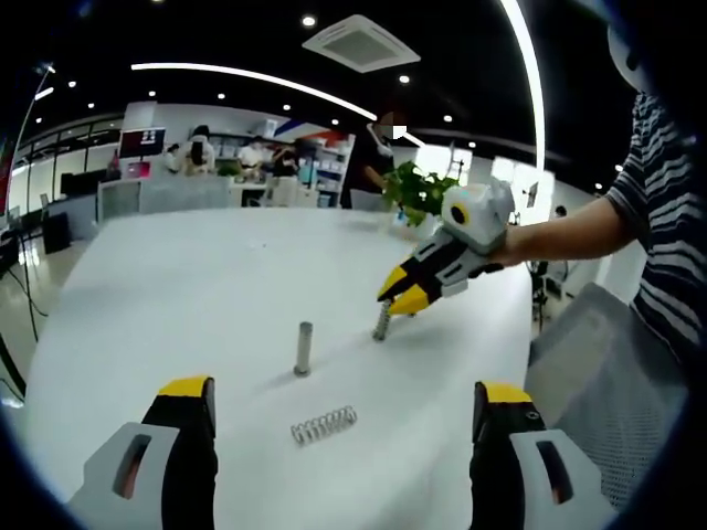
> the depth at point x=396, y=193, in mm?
933
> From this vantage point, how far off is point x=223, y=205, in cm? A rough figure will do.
100
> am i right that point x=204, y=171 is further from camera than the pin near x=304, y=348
Yes.
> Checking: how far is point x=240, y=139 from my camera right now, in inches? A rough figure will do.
149
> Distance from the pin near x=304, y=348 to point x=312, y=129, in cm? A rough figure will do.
551
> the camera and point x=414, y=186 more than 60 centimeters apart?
Yes.
